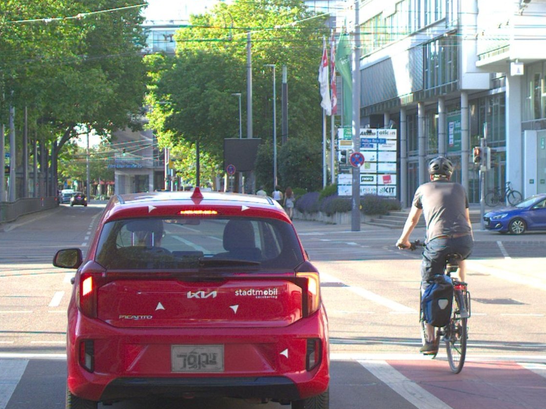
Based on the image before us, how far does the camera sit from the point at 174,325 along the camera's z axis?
9.90m

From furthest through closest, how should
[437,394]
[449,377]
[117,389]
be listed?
[449,377], [437,394], [117,389]

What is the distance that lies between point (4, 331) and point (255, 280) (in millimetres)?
7903

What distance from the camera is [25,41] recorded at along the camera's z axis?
71594mm

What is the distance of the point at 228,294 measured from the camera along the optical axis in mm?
9914

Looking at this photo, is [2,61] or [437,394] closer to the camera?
[437,394]

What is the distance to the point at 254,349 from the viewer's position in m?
9.88

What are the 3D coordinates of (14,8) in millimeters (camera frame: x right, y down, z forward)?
(-10160, -7685, 66281)

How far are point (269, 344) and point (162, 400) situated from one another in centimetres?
71

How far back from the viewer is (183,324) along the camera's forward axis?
992 cm

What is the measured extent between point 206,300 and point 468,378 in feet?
14.1

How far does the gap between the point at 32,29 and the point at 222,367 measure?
2298 inches

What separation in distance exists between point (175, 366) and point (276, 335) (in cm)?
62

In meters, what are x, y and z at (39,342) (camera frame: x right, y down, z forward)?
(-2.24, 1.32, 16.14)

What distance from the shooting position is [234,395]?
33.6 ft

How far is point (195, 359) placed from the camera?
988 cm

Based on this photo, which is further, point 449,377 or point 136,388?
point 449,377

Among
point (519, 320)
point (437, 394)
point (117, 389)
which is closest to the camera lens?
point (117, 389)

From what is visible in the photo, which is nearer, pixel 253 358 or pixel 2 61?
pixel 253 358

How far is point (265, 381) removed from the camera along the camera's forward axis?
990 cm

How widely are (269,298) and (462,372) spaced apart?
450 cm

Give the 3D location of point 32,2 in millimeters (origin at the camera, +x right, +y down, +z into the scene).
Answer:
(-10166, -8467, 70982)

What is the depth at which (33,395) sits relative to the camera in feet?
40.3
